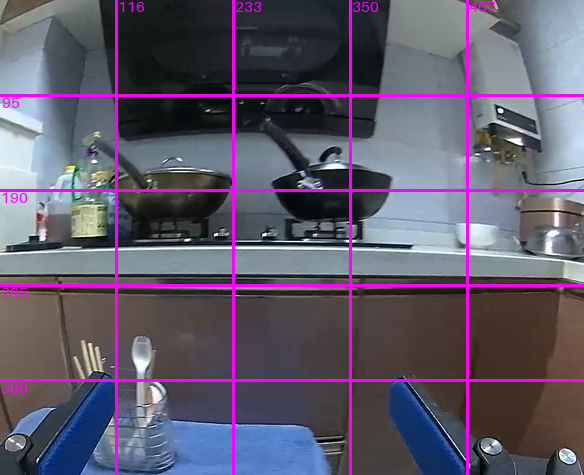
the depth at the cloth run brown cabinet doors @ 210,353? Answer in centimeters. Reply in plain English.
Measured from the camera, the cloth run brown cabinet doors @ 210,353 is 52.9 centimetres away.
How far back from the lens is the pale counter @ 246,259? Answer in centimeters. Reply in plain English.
Judging by eye, the pale counter @ 246,259 is 52.3 centimetres from the camera.
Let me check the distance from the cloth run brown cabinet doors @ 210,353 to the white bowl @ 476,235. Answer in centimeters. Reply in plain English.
The distance from the cloth run brown cabinet doors @ 210,353 to the white bowl @ 476,235 is 99.3 centimetres.
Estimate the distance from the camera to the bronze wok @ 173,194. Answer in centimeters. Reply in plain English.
The bronze wok @ 173,194 has a depth from the camera of 71.3 centimetres.
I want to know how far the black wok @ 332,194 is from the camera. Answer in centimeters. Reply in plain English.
The black wok @ 332,194 lies at roughly 73.8 centimetres from the camera.
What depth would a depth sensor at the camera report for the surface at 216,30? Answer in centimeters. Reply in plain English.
The scene depth at the surface at 216,30 is 75.1 centimetres.
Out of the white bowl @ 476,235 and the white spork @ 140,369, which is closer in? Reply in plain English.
Between the white bowl @ 476,235 and the white spork @ 140,369, the lens is nearest to the white spork.
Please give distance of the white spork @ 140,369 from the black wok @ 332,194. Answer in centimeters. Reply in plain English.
Straight-line distance, the white spork @ 140,369 to the black wok @ 332,194: 54.3 centimetres.
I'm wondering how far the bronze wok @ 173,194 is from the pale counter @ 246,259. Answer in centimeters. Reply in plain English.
The straight-line distance between the pale counter @ 246,259 and the bronze wok @ 173,194 is 31.0 centimetres.
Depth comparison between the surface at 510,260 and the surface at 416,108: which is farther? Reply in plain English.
Depth comparison of the surface at 510,260 and the surface at 416,108: the farther is the surface at 416,108.
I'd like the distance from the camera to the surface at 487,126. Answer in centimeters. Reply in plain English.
Looking through the camera, the surface at 487,126 is about 110.1 centimetres away.
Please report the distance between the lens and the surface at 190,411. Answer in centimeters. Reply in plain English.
Judging by eye, the surface at 190,411 is 52.5 centimetres from the camera.
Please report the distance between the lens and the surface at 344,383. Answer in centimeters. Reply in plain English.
Seen from the camera, the surface at 344,383 lies at a depth of 55.9 centimetres.
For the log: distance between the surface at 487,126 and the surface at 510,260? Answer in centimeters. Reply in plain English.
A straight line from the surface at 487,126 to the surface at 510,260 would be 79.6 centimetres long.
